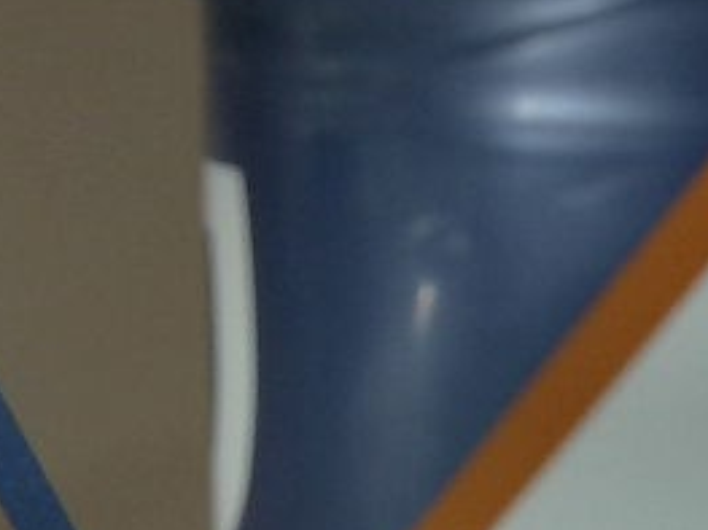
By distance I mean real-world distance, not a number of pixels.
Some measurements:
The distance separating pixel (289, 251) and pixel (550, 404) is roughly 2 centimeters.
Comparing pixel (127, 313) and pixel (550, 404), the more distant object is pixel (127, 313).
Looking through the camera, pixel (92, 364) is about 24 centimeters away.
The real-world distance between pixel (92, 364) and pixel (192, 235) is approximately 3 centimeters.
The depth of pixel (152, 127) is 24 centimeters.
